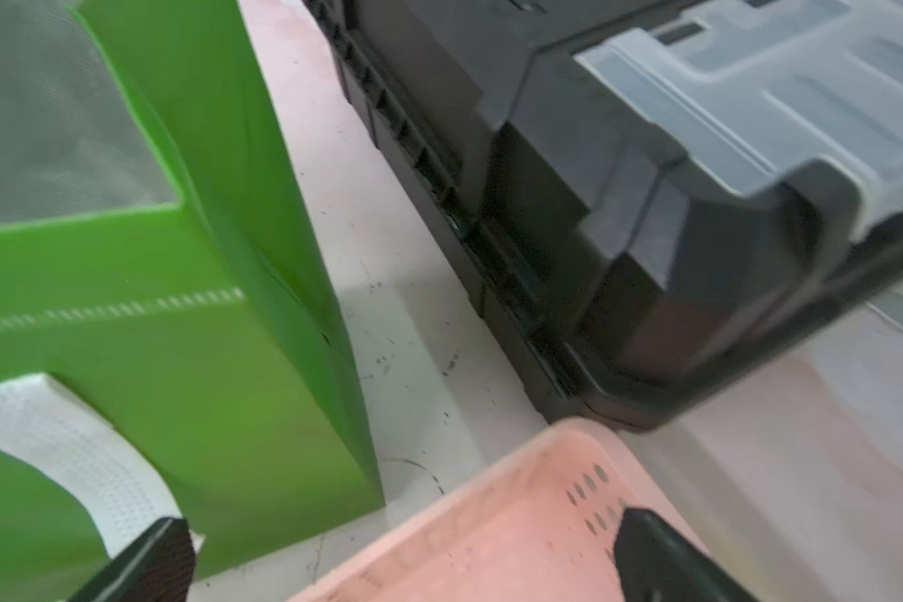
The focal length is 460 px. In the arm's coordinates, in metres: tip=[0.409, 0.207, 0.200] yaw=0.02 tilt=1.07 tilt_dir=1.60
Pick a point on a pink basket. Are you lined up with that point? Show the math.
Pink basket: at (479, 600)
Going straight down, the gripper lands at: (410, 585)
Gap right in the picture ≈ 0.037 m
Gap up in the picture ≈ -0.007 m
Picture right, in the arm's axes = (cos(yaw), sin(yaw)) = (cos(0.02), sin(0.02)) = (1.000, 0.020)
Picture up, in the arm's axes = (-sin(yaw), cos(yaw)) = (-0.020, 1.000)
Move = gap right × picture right + gap up × picture up = 0.037 × (1.000, 0.020) + (-0.007) × (-0.020, 1.000) = (0.037, -0.006) m
Goal = tip + move = (0.409, 0.207) + (0.037, -0.006) = (0.446, 0.201) m
Distance to move = √(0.037² + (-0.006)²) = 0.037 m
Lined up (within 0.02 m)? 0.037 ≥ 0.02, so no
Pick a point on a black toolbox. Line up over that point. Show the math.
Black toolbox: at (691, 124)
Going straight down, the gripper lands at: (410, 585)
Gap right in the picture ≈ 0.096 m
Gap up in the picture ≈ 0.113 m
Picture right, in the arm's axes = (cos(yaw), sin(yaw)) = (cos(0.02), sin(0.02)) = (1.000, 0.020)
Picture up, in the arm's axes = (-sin(yaw), cos(yaw)) = (-0.020, 1.000)
Move = gap right × picture right + gap up × picture up = 0.096 × (1.000, 0.020) + 0.113 × (-0.020, 1.000) = (0.094, 0.115) m
Goal = tip + move = (0.409, 0.207) + (0.094, 0.115) = (0.503, 0.322) m
Distance to move = √(0.094² + 0.115²) = 0.149 m
Already lined up (within 0.02 m)? 0.149 ≥ 0.02, so no
